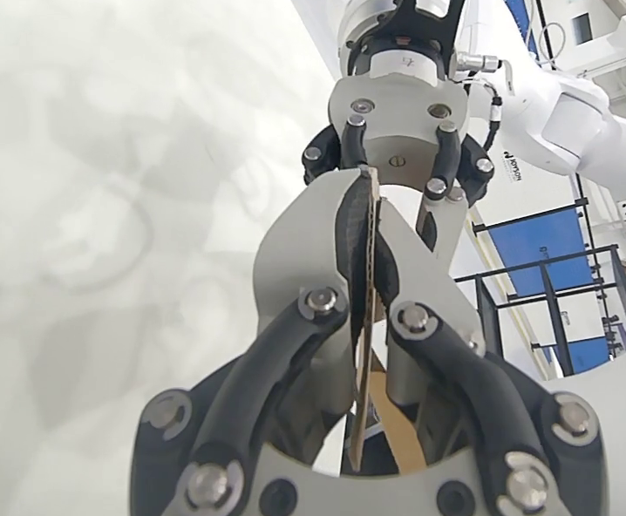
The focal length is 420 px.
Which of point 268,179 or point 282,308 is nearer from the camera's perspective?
point 282,308

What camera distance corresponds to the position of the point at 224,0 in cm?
43.1

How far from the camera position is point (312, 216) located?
0.113 meters

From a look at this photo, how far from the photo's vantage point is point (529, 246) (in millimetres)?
3568

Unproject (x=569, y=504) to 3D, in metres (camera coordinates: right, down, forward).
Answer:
(0.038, 0.037, 0.060)

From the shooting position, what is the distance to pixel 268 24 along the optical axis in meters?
0.501

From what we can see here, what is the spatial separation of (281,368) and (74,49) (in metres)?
0.294

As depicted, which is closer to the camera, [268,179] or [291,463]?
[291,463]

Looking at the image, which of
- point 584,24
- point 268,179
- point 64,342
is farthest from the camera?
point 584,24

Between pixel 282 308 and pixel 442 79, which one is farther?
pixel 442 79

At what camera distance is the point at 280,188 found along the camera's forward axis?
1.524ft

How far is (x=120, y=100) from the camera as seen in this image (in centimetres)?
30.2

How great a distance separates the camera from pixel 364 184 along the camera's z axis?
124mm

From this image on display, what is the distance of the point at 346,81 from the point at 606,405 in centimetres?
45.6

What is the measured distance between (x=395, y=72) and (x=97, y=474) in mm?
267

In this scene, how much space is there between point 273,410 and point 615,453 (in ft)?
1.613

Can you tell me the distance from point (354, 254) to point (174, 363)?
0.231m

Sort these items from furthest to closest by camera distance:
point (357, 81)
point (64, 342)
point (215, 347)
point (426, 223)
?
point (215, 347), point (64, 342), point (357, 81), point (426, 223)

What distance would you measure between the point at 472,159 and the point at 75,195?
231 millimetres

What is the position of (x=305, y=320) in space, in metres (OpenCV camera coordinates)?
(-0.001, 0.013, 0.088)

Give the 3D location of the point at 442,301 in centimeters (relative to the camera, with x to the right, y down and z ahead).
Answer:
(3.0, 1.0, 9.5)

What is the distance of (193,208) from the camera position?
0.346 metres

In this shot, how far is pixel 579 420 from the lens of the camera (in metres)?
0.069
